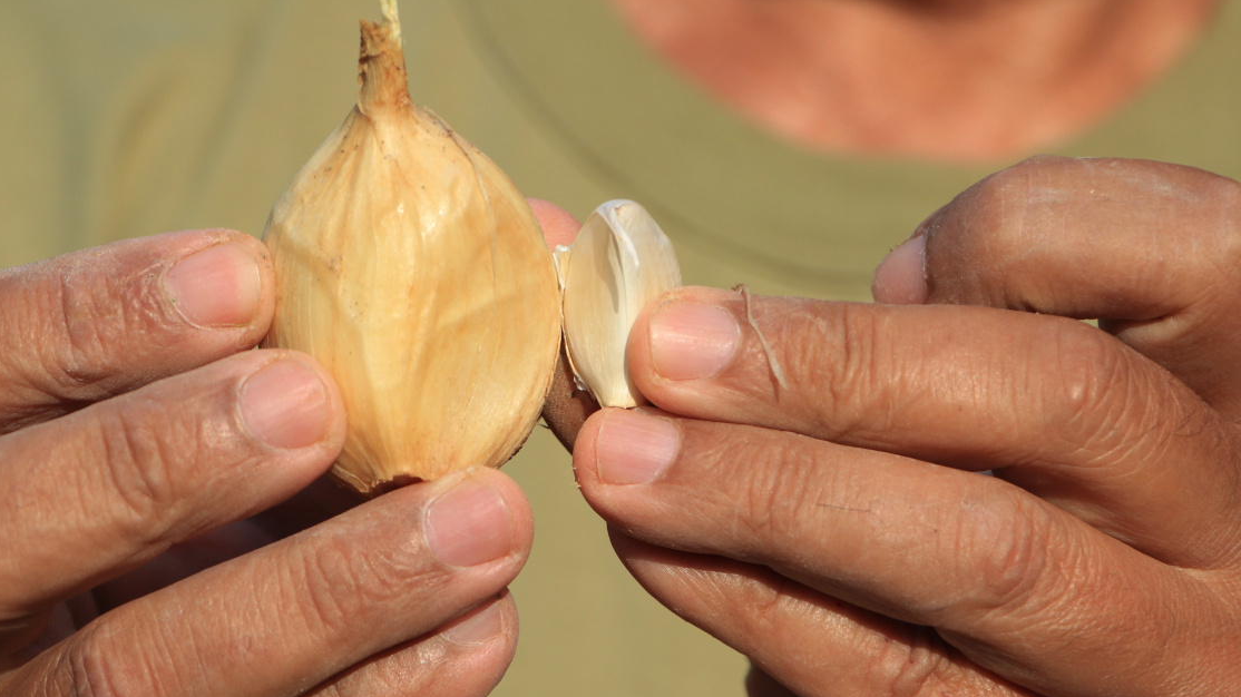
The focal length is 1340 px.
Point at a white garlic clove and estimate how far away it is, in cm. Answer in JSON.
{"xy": [611, 294], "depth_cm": 19.9}
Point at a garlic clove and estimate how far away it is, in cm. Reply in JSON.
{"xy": [414, 284], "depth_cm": 18.9}
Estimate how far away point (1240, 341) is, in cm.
19.2
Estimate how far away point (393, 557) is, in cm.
18.4
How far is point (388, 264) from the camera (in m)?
0.188
